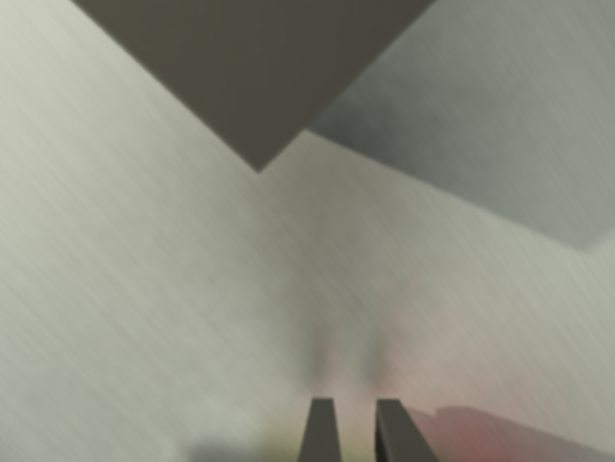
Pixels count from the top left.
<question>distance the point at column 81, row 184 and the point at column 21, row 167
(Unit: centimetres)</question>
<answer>0.9</answer>
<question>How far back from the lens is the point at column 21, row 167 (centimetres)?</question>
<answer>11.0</answer>
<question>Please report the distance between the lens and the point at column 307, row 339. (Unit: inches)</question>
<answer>4.8</answer>
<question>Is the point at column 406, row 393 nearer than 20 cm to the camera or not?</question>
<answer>Yes</answer>
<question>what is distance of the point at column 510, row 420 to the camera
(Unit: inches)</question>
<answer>5.1</answer>
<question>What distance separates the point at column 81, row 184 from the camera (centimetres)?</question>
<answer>11.2</answer>
